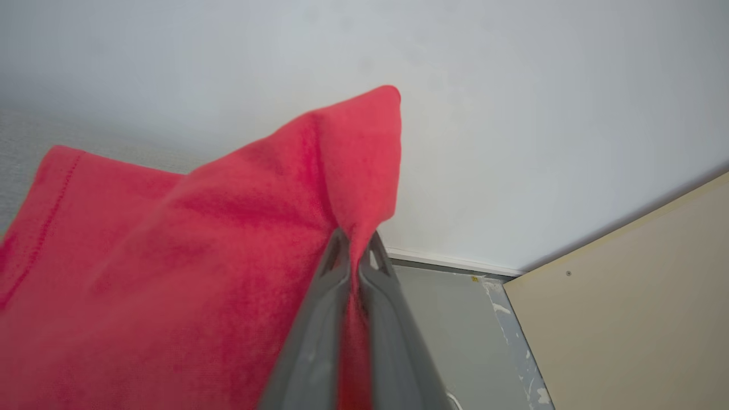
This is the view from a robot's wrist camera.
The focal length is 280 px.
At what distance from the camera does pixel (328, 87) appear? Reply in plain English.
Its depth is about 31.1 cm.
In this picture, how far from the camera is pixel (494, 199)? Reply in plain English.
Roughly 50.7 cm from the viewpoint.
Estimate depth: pixel (187, 65). Reply in plain English.
It's roughly 27.2 cm from the lens.
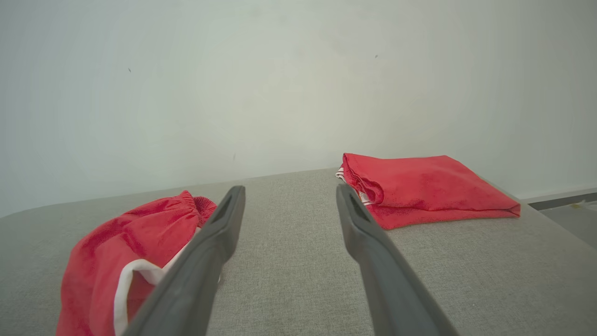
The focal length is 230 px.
At what distance from the camera does pixel (97, 313) appear? Reply in plain English.
Its depth is about 15.9 cm.
In this picture, how far from the camera is pixel (309, 204)? Reply in plain English.
Roughly 34.5 cm from the viewpoint.
Estimate depth: pixel (335, 219). Reply in plain English.
It's roughly 30.8 cm from the lens.
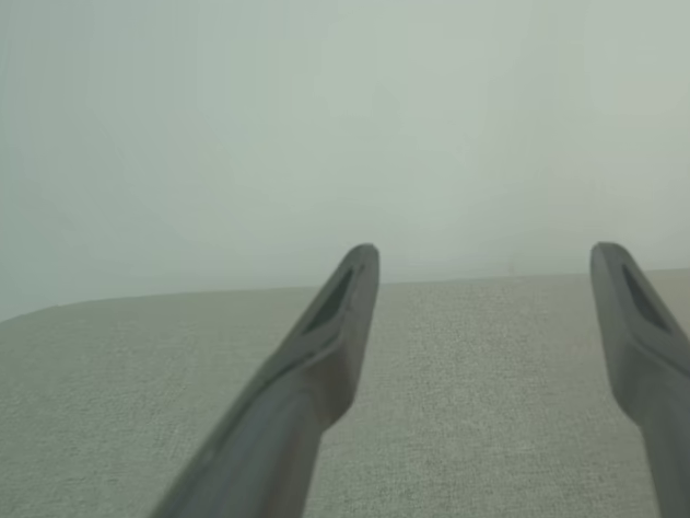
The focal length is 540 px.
At what distance from the camera does pixel (273, 102) appear? Reply in plain English.
Its depth is about 53.3 cm.
In this picture, how far from the camera is pixel (188, 257)? Reply in plain English.
Roughly 60.8 cm from the viewpoint.
Estimate depth: pixel (173, 327). Reply in plain English.
It's roughly 41.8 cm from the lens.
